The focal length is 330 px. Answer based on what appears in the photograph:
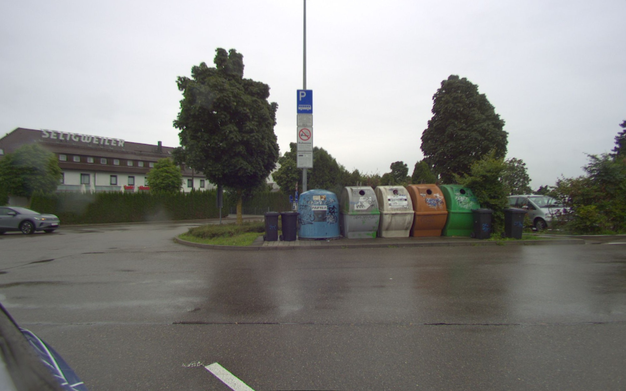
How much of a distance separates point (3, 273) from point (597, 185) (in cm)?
1745

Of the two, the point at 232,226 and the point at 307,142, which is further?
the point at 232,226

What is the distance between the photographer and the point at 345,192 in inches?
481

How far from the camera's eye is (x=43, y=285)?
1256 inches

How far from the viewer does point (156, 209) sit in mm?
32717

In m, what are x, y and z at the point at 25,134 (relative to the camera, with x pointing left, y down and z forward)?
(40.71, -8.40, 46.92)

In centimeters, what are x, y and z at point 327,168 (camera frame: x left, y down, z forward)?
(-75, -96, 1233)

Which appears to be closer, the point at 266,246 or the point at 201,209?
the point at 266,246

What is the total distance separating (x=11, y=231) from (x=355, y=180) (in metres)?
19.3

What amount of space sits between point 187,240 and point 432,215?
824 centimetres

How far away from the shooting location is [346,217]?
1048cm

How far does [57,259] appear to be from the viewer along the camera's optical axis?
28.4 ft

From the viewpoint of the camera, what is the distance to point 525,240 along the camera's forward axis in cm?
940

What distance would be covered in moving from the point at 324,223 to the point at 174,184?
97.7 ft

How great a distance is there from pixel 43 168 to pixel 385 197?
115 ft

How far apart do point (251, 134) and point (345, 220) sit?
4.55 m

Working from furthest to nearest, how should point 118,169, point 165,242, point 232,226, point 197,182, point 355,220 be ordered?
point 197,182 → point 118,169 → point 232,226 → point 165,242 → point 355,220

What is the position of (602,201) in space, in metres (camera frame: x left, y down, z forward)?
(-10.50, 0.26, 11.61)

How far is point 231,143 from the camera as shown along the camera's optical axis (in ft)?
39.9

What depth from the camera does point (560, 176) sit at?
40.3 feet

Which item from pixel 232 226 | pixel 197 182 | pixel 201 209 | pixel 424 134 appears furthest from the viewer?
pixel 197 182

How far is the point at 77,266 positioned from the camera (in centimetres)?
751

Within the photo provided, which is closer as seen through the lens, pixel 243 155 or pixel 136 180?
pixel 243 155
